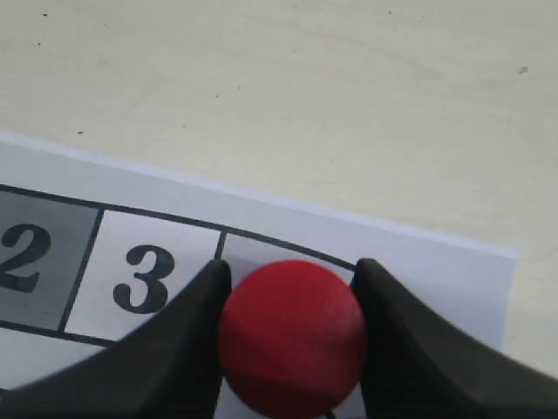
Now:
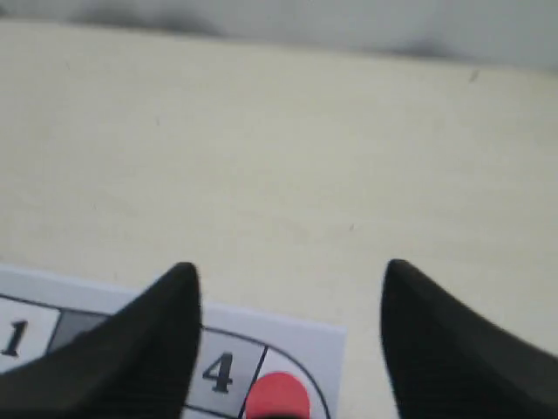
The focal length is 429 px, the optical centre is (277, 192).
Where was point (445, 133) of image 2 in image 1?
out of view
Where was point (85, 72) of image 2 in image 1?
out of view
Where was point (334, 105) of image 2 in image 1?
out of view
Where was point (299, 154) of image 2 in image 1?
out of view
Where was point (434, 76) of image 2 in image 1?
out of view
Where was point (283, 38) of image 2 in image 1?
out of view
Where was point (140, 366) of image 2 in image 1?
on the gripper
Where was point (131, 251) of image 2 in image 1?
[109, 96]
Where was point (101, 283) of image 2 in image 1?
[57, 149]
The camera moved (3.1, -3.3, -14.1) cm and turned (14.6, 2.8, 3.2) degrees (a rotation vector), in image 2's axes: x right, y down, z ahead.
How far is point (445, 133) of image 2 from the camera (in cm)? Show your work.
Match in image 1: out of view, so can't triangulate
Estimated depth ≈ 35.6 cm
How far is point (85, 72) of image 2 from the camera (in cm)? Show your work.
Match in image 1: out of view, so can't triangulate
Estimated depth ≈ 37.4 cm
